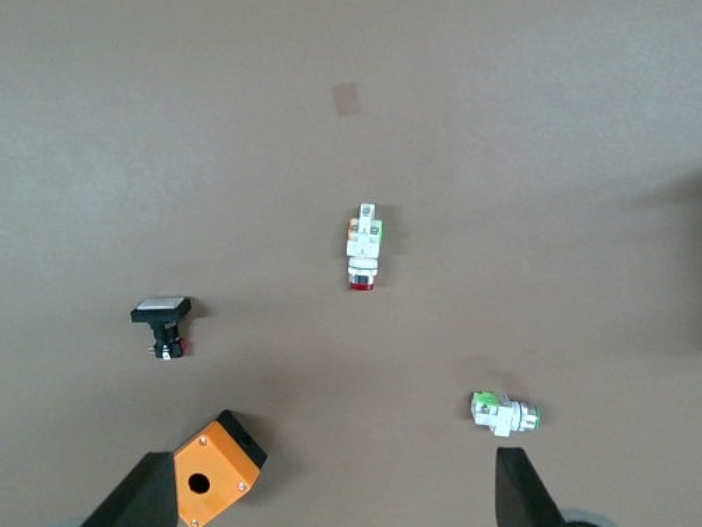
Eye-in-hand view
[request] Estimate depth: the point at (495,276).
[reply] Approx. 0.531 m
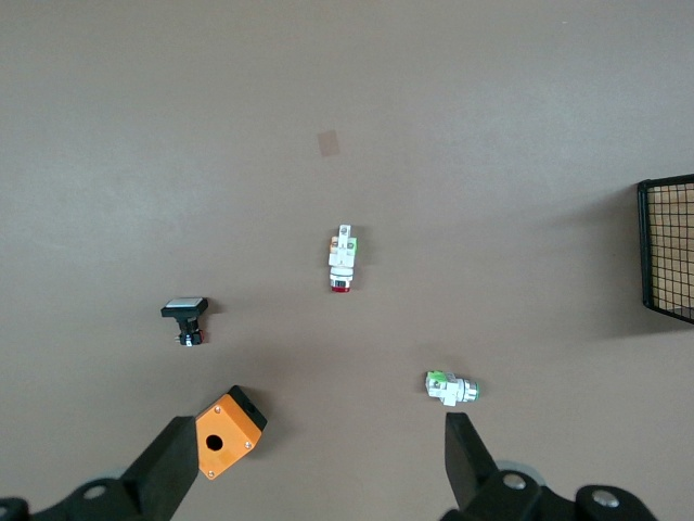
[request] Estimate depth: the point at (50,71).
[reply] Approx. 0.533 m
